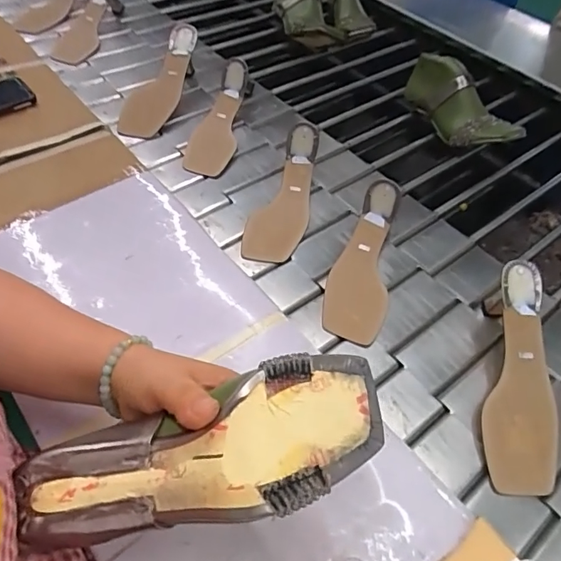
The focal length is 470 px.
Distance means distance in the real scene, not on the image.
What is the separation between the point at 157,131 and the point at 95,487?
602mm

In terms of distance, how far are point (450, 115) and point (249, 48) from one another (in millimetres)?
465

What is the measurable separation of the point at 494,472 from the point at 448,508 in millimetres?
94

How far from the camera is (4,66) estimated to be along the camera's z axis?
74.1 centimetres

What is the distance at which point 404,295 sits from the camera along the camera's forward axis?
581 mm

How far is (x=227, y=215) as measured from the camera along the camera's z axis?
2.105 ft

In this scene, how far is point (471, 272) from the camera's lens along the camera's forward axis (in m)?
0.61

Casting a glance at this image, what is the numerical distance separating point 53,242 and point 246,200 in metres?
0.25

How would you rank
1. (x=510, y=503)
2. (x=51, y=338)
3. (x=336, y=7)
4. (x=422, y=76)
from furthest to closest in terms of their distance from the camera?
(x=336, y=7)
(x=422, y=76)
(x=510, y=503)
(x=51, y=338)

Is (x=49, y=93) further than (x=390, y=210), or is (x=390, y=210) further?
(x=49, y=93)

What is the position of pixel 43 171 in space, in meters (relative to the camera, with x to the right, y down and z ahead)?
(-0.306, -0.141, 0.612)

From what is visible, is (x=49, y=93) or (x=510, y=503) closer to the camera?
(x=510, y=503)

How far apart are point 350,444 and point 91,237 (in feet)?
1.34

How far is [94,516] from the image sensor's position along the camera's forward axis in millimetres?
276

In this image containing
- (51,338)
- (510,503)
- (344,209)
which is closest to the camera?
(51,338)

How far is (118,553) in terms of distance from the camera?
1.196 ft

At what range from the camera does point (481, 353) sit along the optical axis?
1.782ft

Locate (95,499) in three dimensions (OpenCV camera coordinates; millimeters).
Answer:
(-106, 125, 278)

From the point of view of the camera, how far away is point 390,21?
1.00 meters

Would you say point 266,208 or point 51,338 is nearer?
point 51,338

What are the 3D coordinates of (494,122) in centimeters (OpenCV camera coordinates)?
(34.7, -25.6, 75.2)

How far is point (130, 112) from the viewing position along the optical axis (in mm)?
770

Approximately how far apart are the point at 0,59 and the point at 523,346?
855mm
